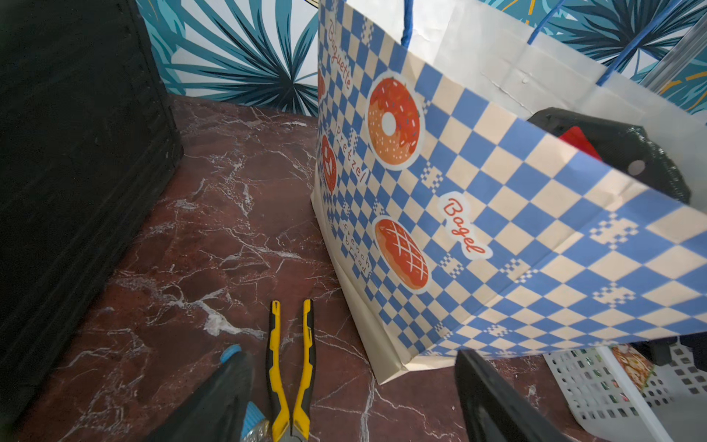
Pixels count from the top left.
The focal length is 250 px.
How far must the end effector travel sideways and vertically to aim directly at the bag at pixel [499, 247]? The offset is 0.071 m to the right and 0.022 m up.
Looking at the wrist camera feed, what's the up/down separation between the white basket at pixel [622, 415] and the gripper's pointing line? Roughly 0.184 m down.
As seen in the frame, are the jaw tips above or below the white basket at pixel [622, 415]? The jaw tips appear above the white basket at pixel [622, 415] in the frame.
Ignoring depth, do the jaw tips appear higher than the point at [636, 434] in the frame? Yes.
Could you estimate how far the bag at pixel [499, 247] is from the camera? Approximately 0.121 m.
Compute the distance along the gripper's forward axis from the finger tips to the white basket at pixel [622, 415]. Estimated 0.074 m.
